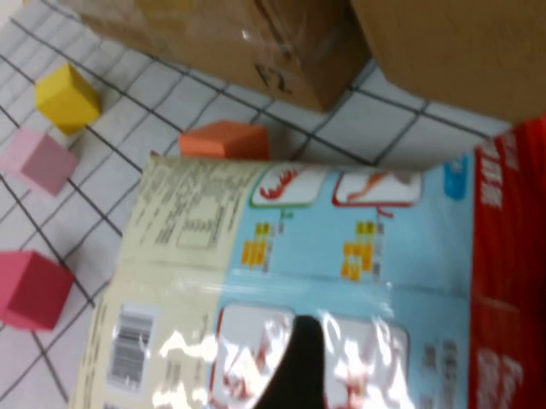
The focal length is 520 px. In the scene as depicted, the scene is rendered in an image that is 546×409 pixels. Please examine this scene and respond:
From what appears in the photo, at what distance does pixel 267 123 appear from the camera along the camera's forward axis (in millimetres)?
310

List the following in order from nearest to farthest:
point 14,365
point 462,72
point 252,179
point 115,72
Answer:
point 252,179 < point 462,72 < point 14,365 < point 115,72

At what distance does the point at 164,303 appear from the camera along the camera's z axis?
19.2cm

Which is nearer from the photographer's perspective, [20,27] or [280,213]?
[280,213]

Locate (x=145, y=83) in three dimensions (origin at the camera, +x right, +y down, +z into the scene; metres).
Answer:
(-0.093, -0.099, 0.385)

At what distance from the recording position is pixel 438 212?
0.166 m

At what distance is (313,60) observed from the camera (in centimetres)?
26.7

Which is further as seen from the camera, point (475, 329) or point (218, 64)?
point (218, 64)

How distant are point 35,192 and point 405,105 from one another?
26.7 centimetres

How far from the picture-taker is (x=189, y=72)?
14.50 inches

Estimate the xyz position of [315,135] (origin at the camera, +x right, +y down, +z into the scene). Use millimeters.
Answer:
(25, -45, 290)

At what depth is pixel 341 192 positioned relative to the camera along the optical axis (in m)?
0.187

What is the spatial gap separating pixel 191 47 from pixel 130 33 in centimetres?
8.3

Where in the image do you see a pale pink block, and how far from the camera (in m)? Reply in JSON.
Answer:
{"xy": [38, 162], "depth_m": 0.356}

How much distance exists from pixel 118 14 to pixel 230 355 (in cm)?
27.5

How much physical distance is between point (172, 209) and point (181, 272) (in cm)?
3.2

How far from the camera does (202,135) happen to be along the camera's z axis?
26.4cm

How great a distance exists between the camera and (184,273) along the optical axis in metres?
0.194

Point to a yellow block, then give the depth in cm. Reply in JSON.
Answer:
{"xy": [68, 95], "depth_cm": 38.2}
